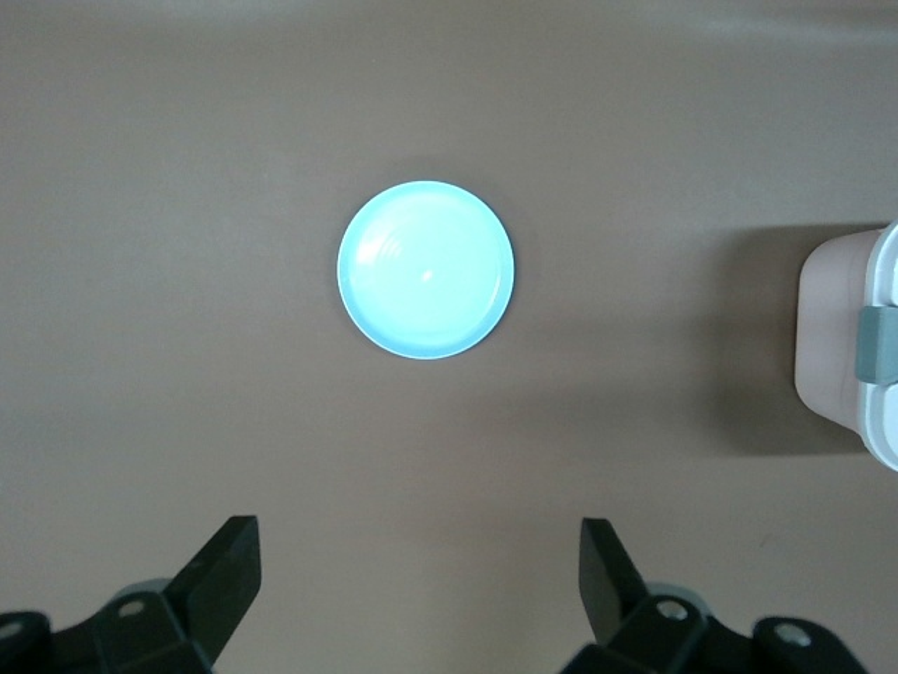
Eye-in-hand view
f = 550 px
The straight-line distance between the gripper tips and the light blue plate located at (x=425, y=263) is 17 inches.
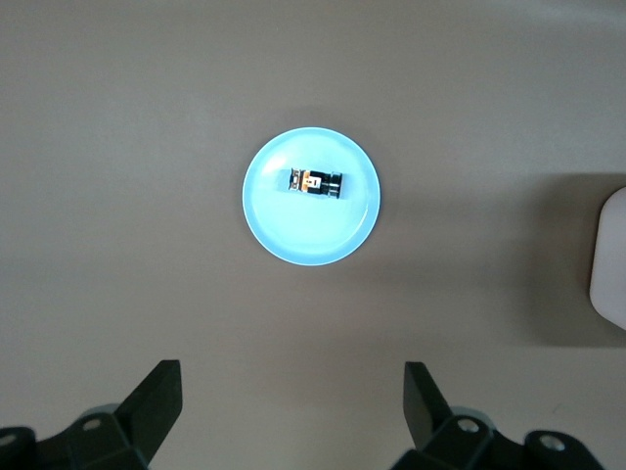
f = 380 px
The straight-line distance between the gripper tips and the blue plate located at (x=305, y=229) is 15 inches.
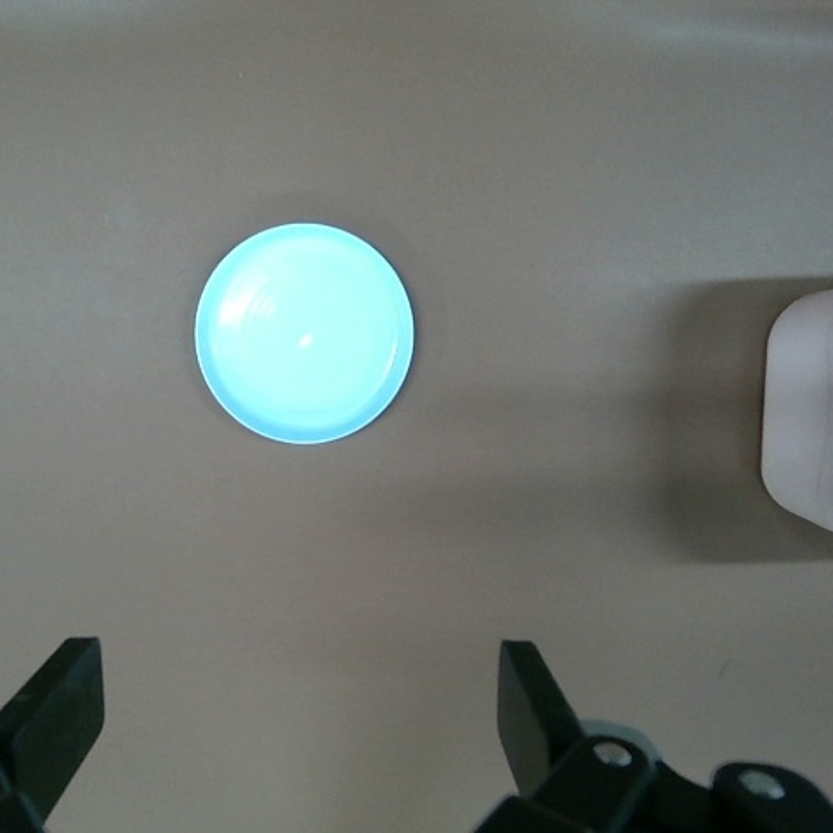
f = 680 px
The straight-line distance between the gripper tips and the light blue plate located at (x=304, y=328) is 17 inches.
